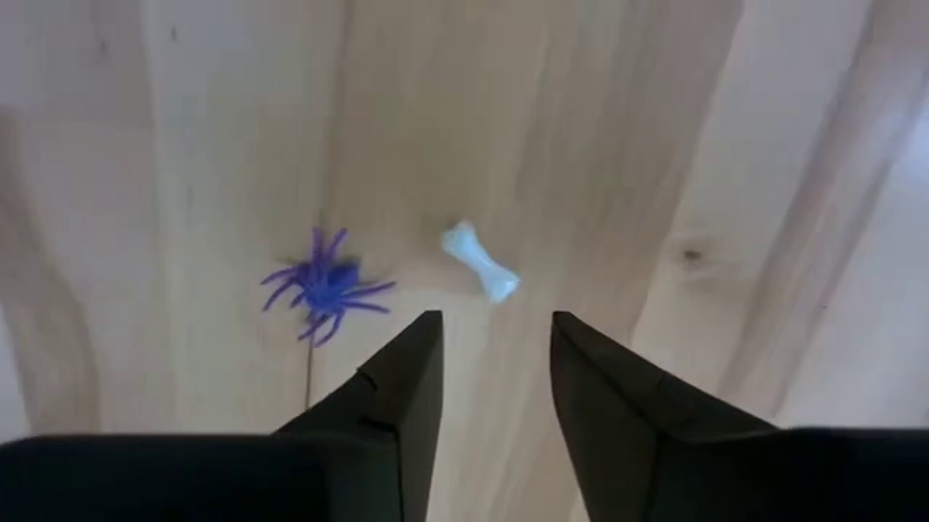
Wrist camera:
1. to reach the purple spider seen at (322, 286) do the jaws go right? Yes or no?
no
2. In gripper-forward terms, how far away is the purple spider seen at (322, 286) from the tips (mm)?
21
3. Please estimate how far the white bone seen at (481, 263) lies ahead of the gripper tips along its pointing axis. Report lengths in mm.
22
